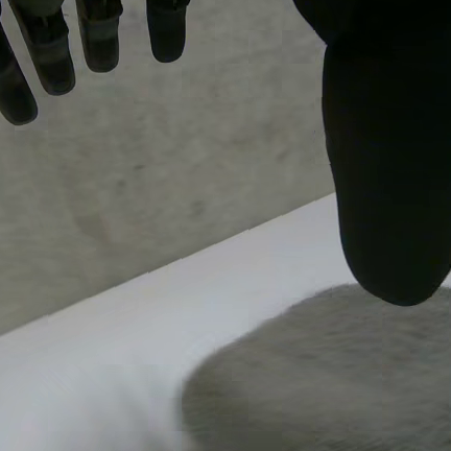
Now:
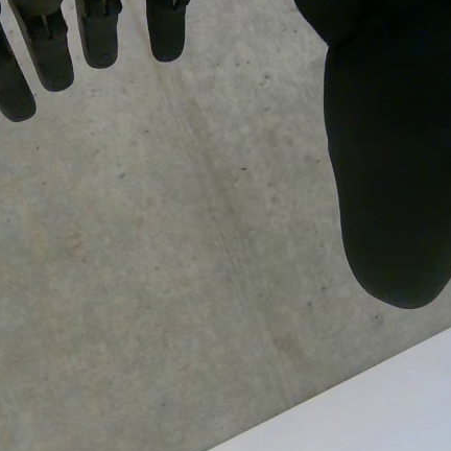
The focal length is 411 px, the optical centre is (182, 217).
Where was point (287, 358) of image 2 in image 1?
[91, 242]
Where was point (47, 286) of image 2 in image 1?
out of view
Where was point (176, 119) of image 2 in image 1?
out of view
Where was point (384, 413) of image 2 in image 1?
[177, 290]
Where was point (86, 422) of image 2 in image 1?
out of view
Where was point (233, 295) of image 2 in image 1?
[26, 164]
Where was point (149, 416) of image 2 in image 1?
out of view
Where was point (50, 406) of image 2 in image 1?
out of view
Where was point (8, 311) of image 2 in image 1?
out of view
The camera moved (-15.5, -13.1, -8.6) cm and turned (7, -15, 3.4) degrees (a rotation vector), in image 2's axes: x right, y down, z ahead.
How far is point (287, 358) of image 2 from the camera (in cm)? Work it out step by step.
Match in image 1: (91, 242)
Lens distortion: small
Without the rotation = (91, 242) rotated by (-7, 15, -3.4) degrees = (203, 294)
Parallax in x = 203 - 287 = -84 px
Pixels from centre = 203 - 182 = 21 px
Depth = (focal length × move right - pixels from centre × move ahead) / parallax = (411 × (-15.5) - 21 × (-8.6)) / (-84) = (-6370.5 - (-180.6)) / (-84) = -6189.9 / (-84) = 73.7 cm
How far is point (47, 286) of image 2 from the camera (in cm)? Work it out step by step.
Match in image 1: out of view, so can't triangulate
Estimated depth ≈ 67.7 cm
